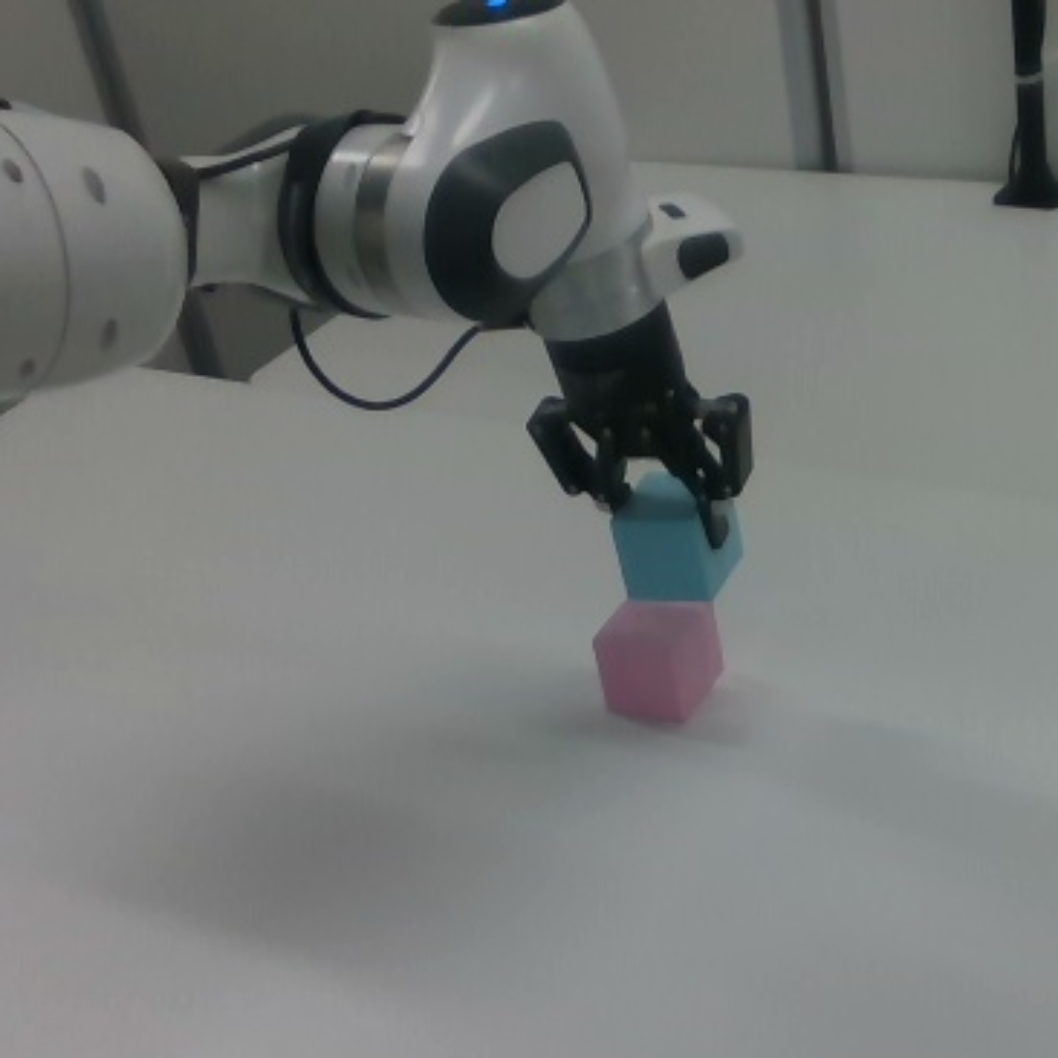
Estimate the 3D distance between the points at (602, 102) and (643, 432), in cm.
20.3
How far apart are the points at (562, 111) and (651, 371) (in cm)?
16.8
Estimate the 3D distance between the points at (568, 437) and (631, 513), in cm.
6.6
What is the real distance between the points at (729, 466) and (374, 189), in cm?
28.4
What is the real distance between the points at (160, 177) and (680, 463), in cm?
41.3
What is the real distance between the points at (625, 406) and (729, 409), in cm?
6.3
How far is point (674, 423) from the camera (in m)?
1.040
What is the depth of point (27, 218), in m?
0.639
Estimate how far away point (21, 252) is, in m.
0.636
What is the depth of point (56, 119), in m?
0.679
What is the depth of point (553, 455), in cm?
108.6
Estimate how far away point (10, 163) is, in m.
0.643
